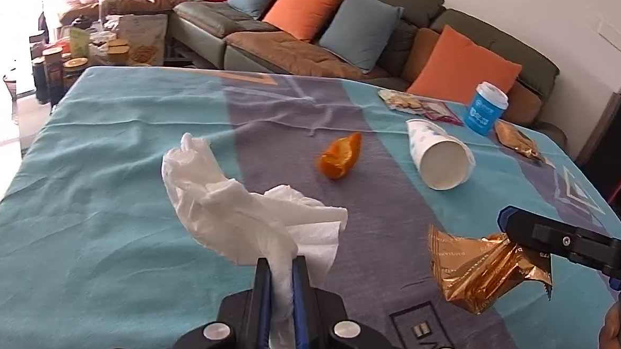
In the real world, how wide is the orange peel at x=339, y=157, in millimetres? Somewhere near 29 millimetres.
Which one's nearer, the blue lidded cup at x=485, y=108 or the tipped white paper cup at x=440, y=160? The tipped white paper cup is in front.
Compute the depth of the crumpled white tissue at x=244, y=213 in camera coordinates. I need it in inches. It's about 4.9 inches away.
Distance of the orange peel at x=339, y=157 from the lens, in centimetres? Looks like 28.4 centimetres.
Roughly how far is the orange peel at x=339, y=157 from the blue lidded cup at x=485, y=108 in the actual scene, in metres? roughly 0.330 metres
